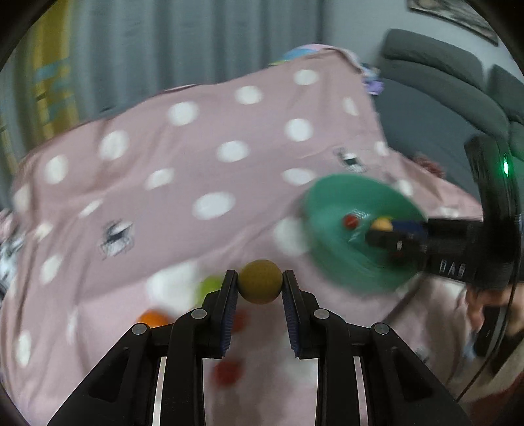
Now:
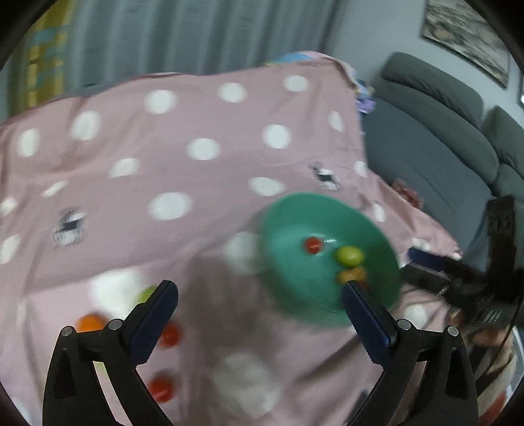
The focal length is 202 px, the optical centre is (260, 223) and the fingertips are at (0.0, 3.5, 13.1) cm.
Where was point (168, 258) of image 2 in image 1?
[221, 250]
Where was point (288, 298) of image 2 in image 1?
[339, 267]
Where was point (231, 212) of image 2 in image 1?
[271, 203]
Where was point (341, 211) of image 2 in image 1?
[371, 188]
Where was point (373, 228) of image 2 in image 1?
[403, 200]
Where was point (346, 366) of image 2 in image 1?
[399, 325]
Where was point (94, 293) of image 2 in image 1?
[151, 291]
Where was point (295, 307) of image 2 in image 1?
[346, 275]
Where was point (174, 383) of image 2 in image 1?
[240, 366]
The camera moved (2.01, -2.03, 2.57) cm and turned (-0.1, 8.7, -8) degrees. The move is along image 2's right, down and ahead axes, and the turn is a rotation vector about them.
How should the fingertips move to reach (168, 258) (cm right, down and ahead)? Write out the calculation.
Match in image 1: (221, 250)
Lens distortion: too large to triangulate
Estimated depth ~ 22.4 cm
Right of the camera ~ -11.2 cm
Down from the camera ~ 4.2 cm
From the fingertips = (right, down, depth) - fingertips = (-11.2, 4.2, 22.4) - (0.0, 3.5, 13.1) = (-11.2, 0.7, 9.3) cm
Between the fingers? no
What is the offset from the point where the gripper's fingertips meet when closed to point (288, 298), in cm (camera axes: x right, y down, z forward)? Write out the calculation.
Match in image 1: (339, 267)
Lens distortion: small
With the camera's turn undone = (339, 267) rotated by (0.1, -8.7, 8) degrees = (299, 273)
Disparity in y = 273 - 298 = -25 px
Pixels from centre = 273 - 223 = 50 px
Depth = (focal length * move down - pixels from centre * move ahead) / disparity = (202 * (-2.03) - 50 * 2.57) / (-25) = (-410.06 - 128.5) / (-25) = -538.56 / (-25) = 21.5 cm
Right of the camera ~ 3.1 cm
Down from the camera ~ 8.4 cm
From the fingertips = (right, down, depth) - fingertips = (3.1, 8.4, 21.5) - (0.0, 3.5, 13.1) = (3.1, 4.9, 8.4) cm
Between the fingers? no
